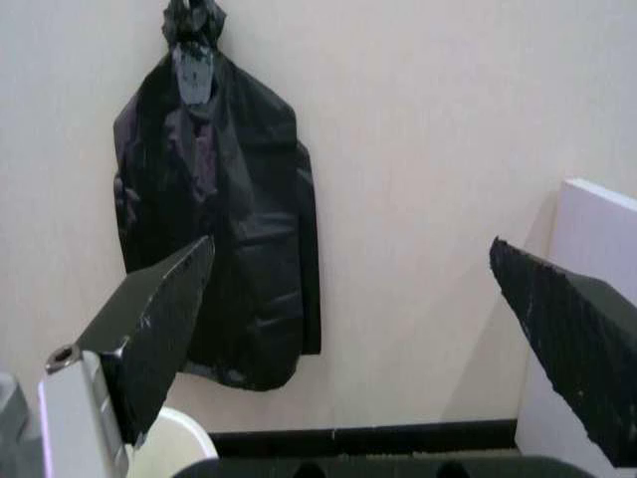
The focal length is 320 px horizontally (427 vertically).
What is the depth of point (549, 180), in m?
0.495
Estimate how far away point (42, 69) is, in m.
0.459
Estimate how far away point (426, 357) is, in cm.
58.2
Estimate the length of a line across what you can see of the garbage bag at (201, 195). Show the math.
Real size ≈ 29.6 cm
Edges: (116, 201), (313, 189)
Size in the image = √((313 - 116)² + (201 - 189)²) = 197 px
